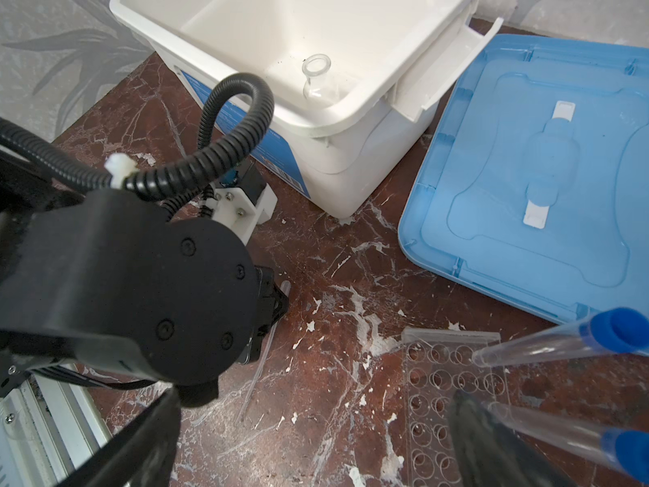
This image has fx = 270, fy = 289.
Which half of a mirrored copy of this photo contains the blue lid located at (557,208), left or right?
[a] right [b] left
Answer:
[b]
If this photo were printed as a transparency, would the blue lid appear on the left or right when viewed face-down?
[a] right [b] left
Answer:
[b]
